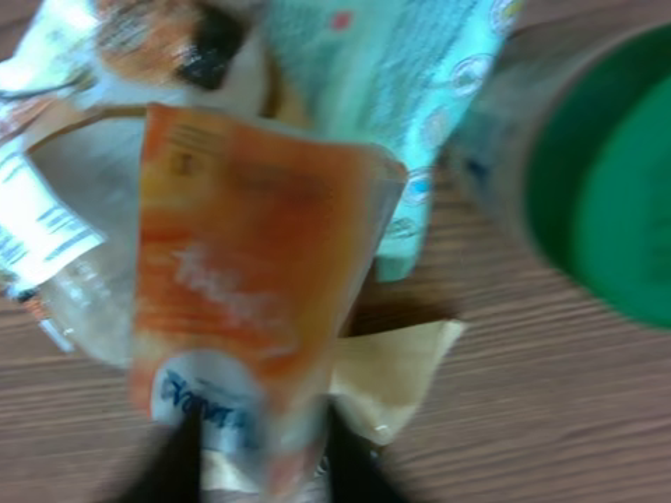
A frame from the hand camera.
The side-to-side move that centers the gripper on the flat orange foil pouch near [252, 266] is 0.2 inches to the left.
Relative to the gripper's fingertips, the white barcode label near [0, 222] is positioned 3.6 inches to the left, 0.7 inches up and 2.6 inches forward.
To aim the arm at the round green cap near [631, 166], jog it 2.8 inches to the right and 1.9 inches up.
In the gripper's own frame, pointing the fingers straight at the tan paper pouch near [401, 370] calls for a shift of 2.3 inches to the right and 2.7 inches down.
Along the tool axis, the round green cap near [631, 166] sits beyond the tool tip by 0.6 inches.
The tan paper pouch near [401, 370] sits 5.2 inches from the gripper's fingertips.
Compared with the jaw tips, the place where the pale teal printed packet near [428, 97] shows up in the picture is higher.
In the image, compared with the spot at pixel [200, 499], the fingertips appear higher.
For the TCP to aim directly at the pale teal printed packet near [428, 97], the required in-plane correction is 1.7 inches to the right and 2.2 inches up.
